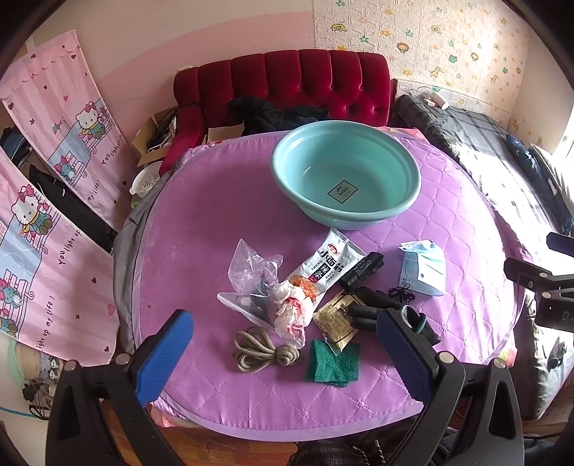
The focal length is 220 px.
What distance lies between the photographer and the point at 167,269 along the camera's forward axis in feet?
1.233

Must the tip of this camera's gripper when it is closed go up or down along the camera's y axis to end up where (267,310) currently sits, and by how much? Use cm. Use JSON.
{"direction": "down", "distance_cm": 5.8}

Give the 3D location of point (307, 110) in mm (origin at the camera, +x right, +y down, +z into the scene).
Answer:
(126, -708, 971)

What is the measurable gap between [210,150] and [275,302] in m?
0.455

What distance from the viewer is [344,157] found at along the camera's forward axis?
1.491ft

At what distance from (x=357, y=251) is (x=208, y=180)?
14.35 inches

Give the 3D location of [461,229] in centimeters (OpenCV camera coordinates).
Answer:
(37.6, -3.8, 35.3)

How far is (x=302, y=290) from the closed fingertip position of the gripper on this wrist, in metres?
0.191

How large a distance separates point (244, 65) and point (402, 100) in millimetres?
1024

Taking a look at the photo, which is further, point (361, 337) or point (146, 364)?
point (361, 337)

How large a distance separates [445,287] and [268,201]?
1.204 feet

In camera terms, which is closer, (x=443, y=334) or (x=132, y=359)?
(x=132, y=359)

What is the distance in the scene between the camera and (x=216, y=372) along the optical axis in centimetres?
29.0

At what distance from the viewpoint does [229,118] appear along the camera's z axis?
3.417 feet

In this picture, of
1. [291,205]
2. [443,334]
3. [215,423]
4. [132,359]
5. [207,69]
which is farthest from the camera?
[207,69]

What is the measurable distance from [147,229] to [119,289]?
0.485ft

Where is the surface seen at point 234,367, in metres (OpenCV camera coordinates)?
(-0.073, 0.181, 0.294)

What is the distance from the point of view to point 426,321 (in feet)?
0.861

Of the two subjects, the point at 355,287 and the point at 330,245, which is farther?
the point at 330,245

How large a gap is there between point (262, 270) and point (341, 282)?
0.124 m

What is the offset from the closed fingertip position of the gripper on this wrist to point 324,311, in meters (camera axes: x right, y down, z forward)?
(0.062, 0.060, 0.183)

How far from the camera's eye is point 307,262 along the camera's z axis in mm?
346

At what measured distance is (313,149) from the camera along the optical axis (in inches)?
17.24

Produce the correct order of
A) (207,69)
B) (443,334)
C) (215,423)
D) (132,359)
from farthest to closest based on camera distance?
(207,69) → (443,334) → (215,423) → (132,359)

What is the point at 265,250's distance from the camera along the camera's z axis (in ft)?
1.262

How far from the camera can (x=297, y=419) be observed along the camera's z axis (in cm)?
24.8

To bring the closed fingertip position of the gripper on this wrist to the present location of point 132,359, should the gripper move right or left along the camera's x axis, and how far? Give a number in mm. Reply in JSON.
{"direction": "left", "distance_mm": 59}
